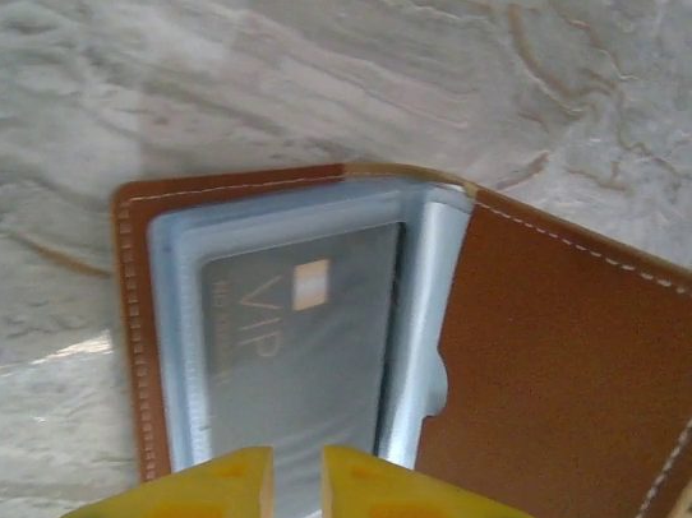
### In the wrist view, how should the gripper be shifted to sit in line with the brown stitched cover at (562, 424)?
Right by 53 millimeters, up by 4 millimeters.

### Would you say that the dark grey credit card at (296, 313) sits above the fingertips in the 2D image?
Yep.

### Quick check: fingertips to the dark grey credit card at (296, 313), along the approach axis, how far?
About 30 millimeters.

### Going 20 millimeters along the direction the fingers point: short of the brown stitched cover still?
Nope.

